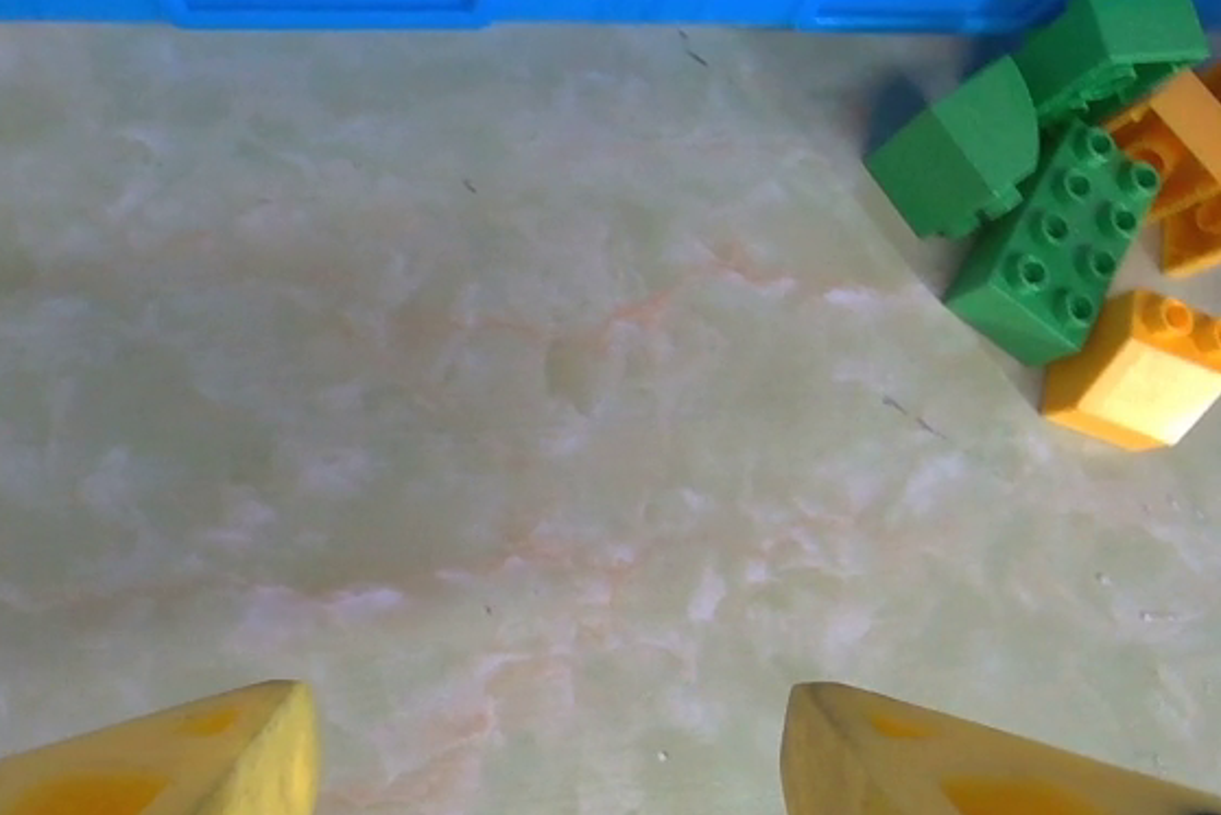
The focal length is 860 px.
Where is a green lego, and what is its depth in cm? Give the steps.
Location: (1032, 282)
Edges: (997, 342), (1122, 155)
Size in pixels = sqrt((1122 - 997)^2 + (342 - 155)^2) = 225 px
Physical size: about 6.5 cm
Depth = focal length * physical size / size in pixels = 860 * 6.5 / 225 = 24.8 cm
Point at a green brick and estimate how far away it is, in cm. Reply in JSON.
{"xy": [1115, 44], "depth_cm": 21.3}
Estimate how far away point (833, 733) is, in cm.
7.8
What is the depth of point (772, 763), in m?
0.208
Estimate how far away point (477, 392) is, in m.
0.213
